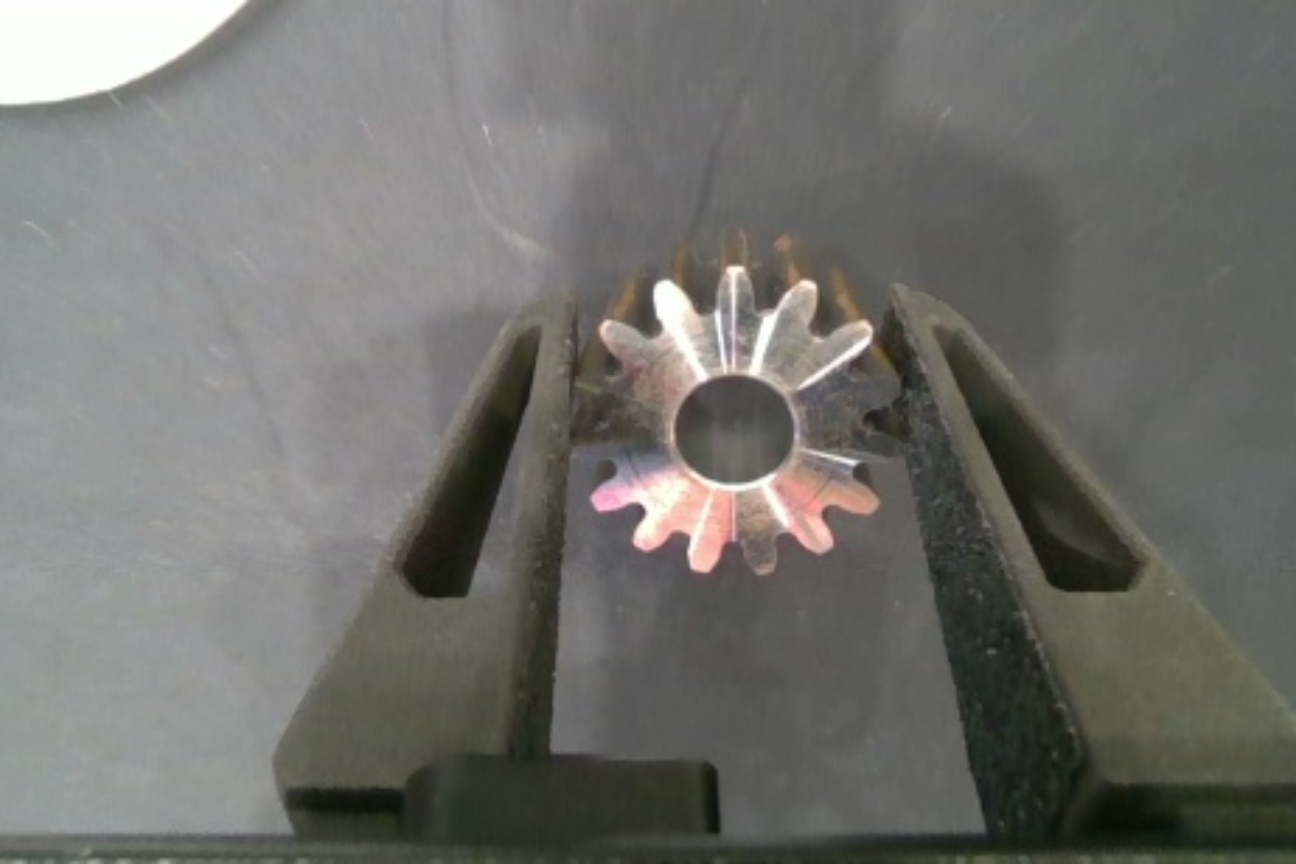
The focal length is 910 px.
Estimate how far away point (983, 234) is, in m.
0.147
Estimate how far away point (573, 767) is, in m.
0.061
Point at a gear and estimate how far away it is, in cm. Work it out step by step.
Location: (733, 357)
Endpoints: (733, 538), (745, 269)
Size in pixels = sqrt((745 - 733)**2 + (538 - 269)**2) = 269 px
True size ~ 3.5 cm
Distance = focal length * true size / size in pixels = 910 * 3.5 / 269 = 11.8 cm
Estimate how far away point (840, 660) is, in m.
0.181
